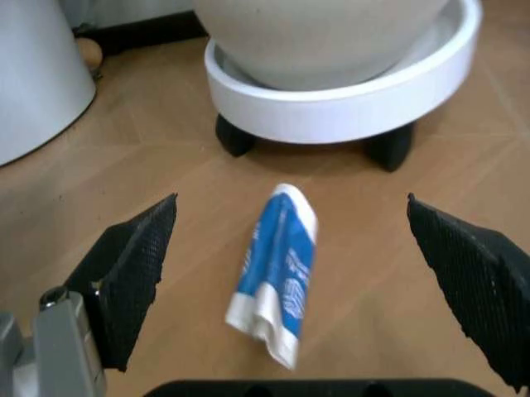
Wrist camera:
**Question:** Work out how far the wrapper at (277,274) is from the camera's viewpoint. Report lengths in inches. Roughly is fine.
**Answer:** 10

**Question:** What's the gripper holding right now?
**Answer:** Nothing, jaws are open

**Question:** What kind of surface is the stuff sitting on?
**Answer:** It's a brown, wood-look floor.

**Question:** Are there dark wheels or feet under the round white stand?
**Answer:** Yes, the round white stand sits on dark wheels or feet.

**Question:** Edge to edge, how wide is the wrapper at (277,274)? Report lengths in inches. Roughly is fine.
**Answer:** 3

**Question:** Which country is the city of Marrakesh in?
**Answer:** Morocco

